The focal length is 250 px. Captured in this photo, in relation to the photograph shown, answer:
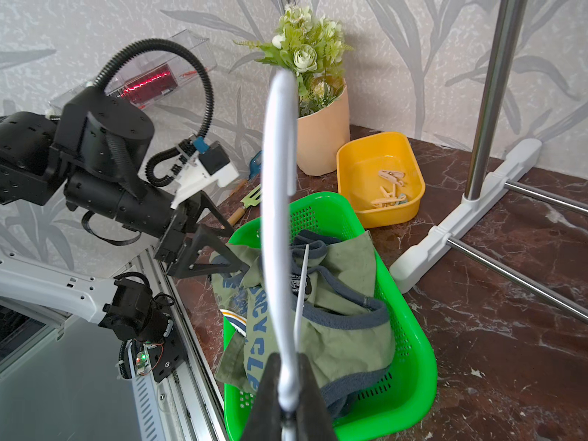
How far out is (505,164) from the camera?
478 mm

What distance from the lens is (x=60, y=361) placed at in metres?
0.59

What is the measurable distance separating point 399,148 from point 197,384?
65.0 centimetres

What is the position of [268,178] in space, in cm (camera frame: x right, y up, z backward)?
(-0.7, 1.0, -6.4)

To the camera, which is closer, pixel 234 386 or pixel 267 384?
pixel 267 384

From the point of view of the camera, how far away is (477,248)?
1.447 feet

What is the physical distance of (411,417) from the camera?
25.6 cm

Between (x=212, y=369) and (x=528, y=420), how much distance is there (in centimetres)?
45.8

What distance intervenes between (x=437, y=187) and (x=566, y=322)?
290 mm

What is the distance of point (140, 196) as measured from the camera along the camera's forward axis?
281 millimetres

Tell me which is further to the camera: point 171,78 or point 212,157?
point 171,78

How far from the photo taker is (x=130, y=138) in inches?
9.12

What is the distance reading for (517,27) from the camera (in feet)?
0.89

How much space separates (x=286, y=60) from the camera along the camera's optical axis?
1.819ft

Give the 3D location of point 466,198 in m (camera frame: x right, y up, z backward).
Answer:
(0.299, 0.035, -0.442)

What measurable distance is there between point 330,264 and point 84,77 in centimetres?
65.3

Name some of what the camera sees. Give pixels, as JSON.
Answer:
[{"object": "white wire hanger", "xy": [277, 190]}]

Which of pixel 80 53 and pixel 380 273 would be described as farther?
pixel 80 53
